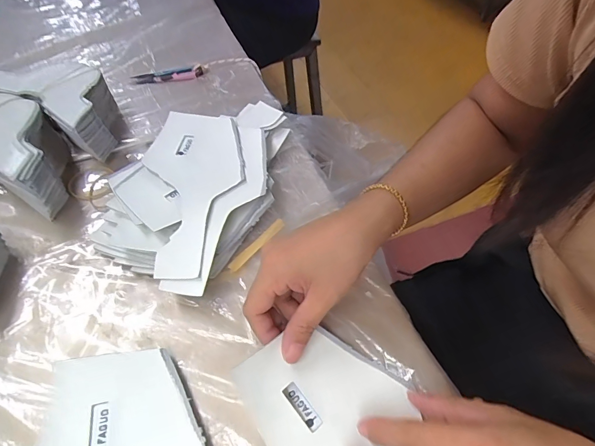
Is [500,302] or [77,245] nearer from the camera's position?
[77,245]

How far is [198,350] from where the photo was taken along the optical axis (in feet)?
0.984

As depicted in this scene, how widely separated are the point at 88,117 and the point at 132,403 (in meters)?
0.285

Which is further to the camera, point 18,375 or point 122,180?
point 122,180

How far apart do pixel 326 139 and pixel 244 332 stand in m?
0.295

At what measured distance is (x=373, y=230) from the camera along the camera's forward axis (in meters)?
0.276

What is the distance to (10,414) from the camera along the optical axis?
26.7cm

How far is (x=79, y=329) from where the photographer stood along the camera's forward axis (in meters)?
0.306

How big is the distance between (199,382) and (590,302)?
0.299 metres

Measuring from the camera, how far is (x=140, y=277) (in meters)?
0.334

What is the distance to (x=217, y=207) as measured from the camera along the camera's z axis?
0.345m

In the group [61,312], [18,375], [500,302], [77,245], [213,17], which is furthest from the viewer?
[213,17]

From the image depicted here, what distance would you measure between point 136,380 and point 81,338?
69mm

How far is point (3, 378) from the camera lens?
0.919 ft

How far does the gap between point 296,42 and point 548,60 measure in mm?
860

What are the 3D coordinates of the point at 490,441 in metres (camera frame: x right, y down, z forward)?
(0.101, 0.115, 0.195)

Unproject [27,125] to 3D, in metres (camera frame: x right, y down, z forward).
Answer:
(-0.271, -0.098, 0.373)

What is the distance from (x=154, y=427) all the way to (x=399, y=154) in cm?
47.1

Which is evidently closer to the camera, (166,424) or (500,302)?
(166,424)

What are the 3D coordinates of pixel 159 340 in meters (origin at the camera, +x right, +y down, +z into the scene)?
(-0.112, 0.096, 0.303)

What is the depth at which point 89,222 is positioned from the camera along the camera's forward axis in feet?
1.229

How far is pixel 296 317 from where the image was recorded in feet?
0.902

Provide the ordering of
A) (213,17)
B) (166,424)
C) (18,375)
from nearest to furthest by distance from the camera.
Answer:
1. (166,424)
2. (18,375)
3. (213,17)
